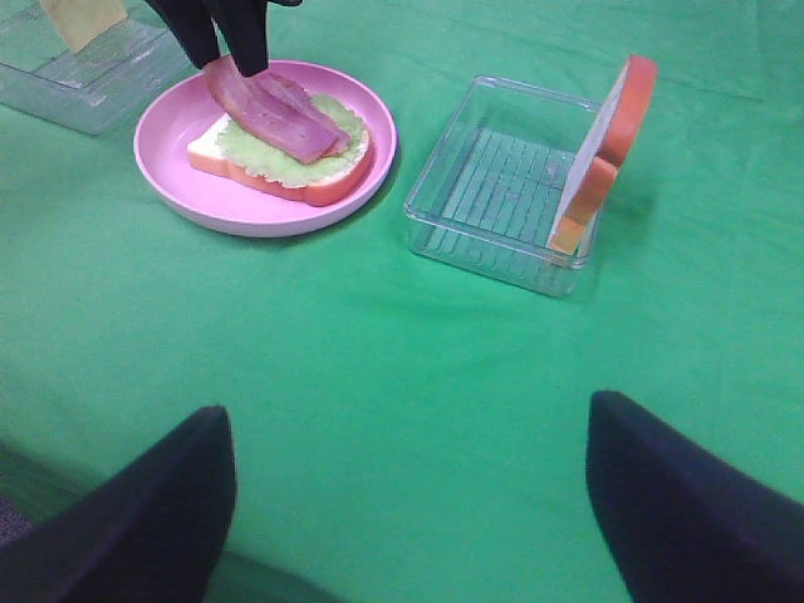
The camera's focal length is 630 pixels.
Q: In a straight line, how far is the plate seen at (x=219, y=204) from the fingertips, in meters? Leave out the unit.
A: 0.405
